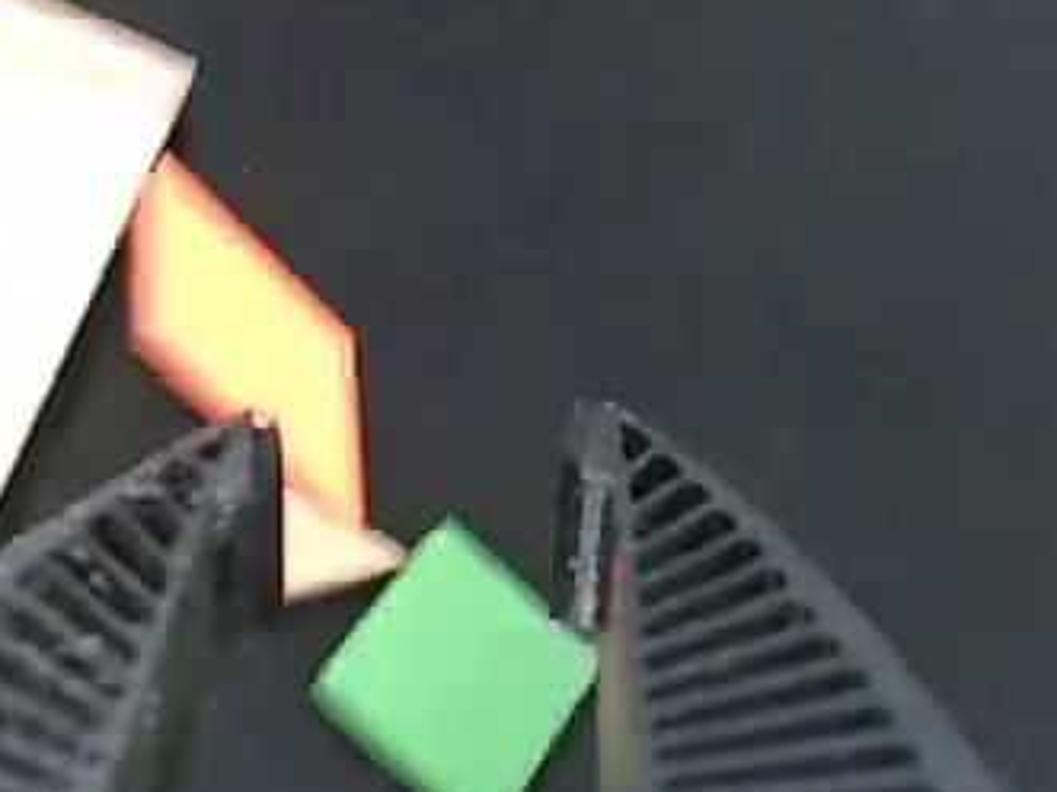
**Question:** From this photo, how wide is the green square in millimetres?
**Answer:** about 37 mm

